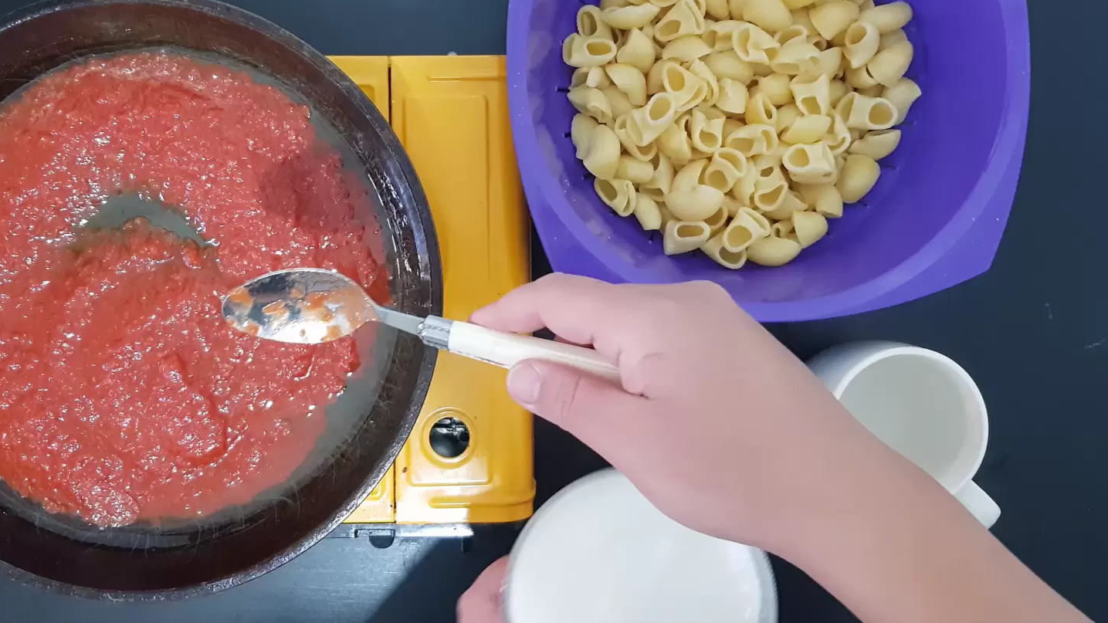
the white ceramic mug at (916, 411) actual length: 11 cm
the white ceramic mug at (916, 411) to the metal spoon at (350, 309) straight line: 29 cm
